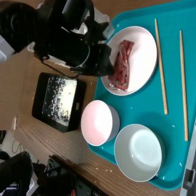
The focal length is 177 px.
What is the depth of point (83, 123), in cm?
49.9
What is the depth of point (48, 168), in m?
0.606
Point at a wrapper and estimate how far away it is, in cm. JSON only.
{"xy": [122, 65], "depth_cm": 47.6}
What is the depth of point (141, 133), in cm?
41.1
